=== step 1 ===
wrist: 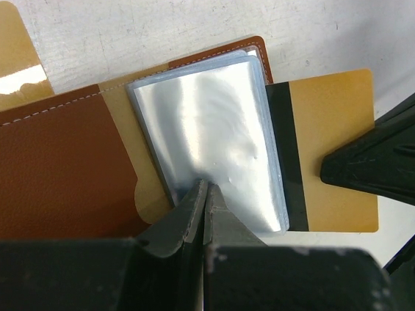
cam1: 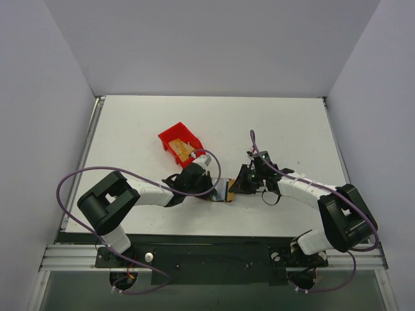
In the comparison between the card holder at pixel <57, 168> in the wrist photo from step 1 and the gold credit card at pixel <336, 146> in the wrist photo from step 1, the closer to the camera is the card holder.
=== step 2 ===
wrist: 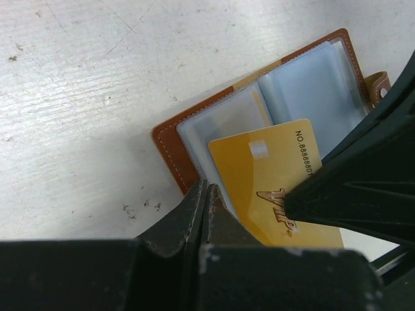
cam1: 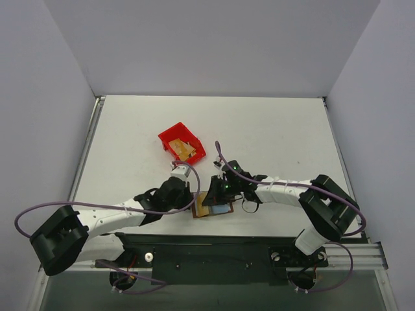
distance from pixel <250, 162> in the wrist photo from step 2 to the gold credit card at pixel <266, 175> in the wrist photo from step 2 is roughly 0.010 m
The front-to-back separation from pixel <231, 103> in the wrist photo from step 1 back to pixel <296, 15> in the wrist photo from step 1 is 0.035 m.
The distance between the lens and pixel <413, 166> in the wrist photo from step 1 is 0.121 m.
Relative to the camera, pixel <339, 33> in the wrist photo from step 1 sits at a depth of 0.195 m.
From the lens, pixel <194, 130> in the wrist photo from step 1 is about 0.140 m away.
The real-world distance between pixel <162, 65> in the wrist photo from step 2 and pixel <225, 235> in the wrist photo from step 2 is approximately 0.119 m.
